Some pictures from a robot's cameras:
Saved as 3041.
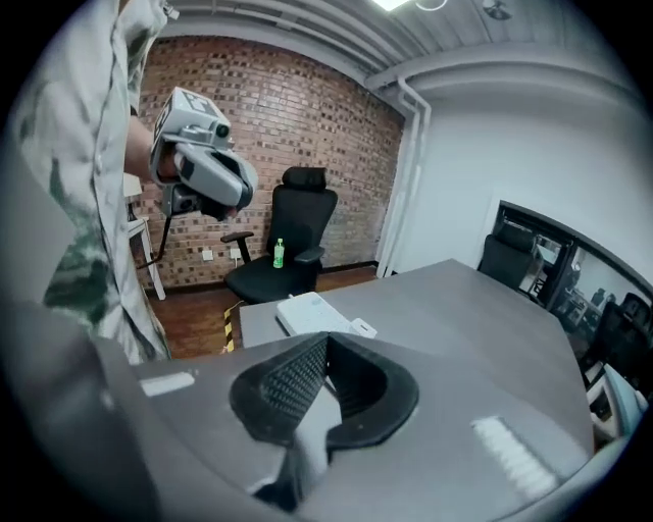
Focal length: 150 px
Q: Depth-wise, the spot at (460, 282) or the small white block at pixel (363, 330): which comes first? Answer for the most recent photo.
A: The small white block at pixel (363, 330).
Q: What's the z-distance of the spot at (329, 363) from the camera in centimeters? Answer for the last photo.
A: 9.8 centimetres.
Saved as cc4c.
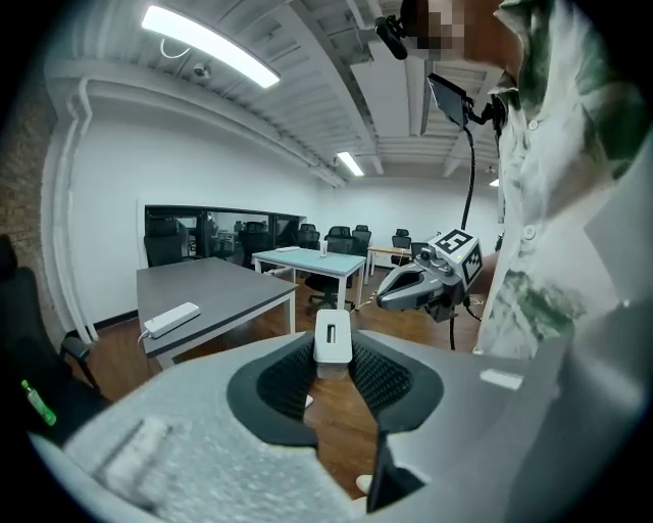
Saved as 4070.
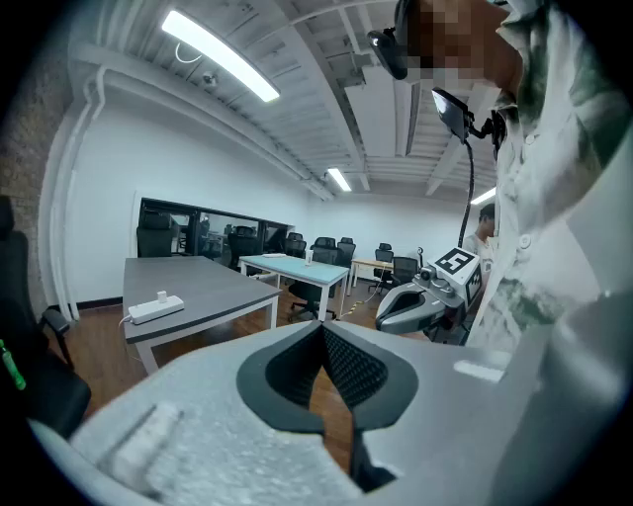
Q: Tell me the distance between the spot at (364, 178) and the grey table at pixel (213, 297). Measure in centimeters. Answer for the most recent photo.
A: 319.2 centimetres.
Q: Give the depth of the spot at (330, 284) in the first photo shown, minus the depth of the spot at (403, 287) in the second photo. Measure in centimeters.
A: 139.7 centimetres.
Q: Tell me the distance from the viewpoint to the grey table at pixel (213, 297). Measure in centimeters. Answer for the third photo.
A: 62.2 centimetres.
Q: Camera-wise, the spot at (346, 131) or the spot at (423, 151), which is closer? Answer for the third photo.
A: The spot at (346, 131).
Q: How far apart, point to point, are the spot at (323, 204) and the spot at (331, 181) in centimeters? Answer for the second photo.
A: 74.4 centimetres.
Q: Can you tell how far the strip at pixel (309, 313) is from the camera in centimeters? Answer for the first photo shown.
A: 24.0 centimetres.
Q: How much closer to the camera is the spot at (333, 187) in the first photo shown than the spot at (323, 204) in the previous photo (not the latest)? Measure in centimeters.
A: 276.3 centimetres.
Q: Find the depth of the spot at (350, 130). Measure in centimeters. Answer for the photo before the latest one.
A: 204.7 centimetres.
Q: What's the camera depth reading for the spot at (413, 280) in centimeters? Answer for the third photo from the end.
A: 47.7 centimetres.
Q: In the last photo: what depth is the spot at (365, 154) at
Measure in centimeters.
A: 237.2 centimetres.
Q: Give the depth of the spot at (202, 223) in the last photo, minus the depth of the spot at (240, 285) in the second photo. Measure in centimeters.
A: 110.3 centimetres.
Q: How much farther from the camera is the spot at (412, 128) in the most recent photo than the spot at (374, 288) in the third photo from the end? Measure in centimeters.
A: 91.1 centimetres.
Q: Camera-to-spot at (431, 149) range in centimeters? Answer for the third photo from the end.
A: 126.0 centimetres.
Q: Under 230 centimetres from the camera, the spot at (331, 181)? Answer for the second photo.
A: No.
